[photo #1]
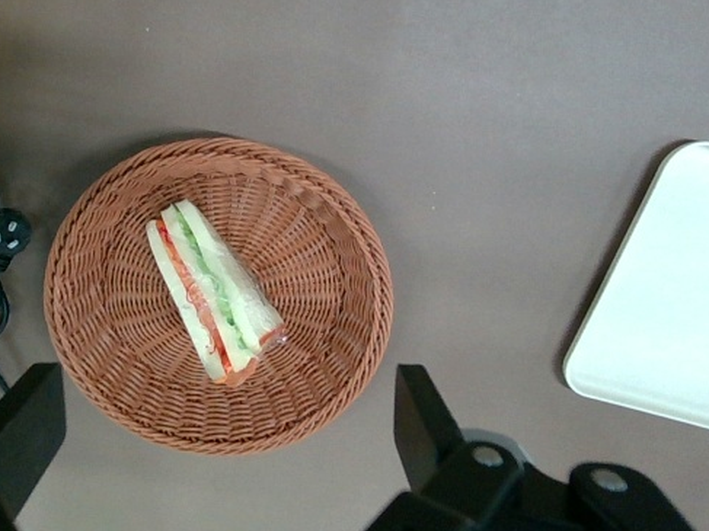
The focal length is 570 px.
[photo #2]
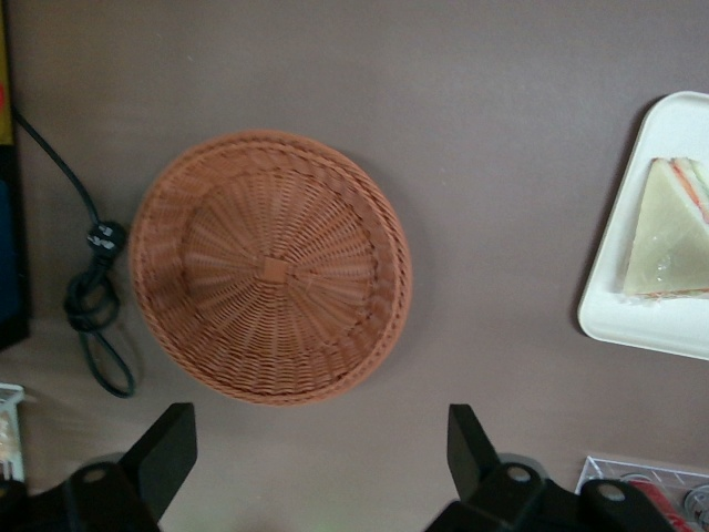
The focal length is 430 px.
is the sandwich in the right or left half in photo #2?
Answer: Right
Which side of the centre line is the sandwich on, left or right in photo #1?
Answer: Left
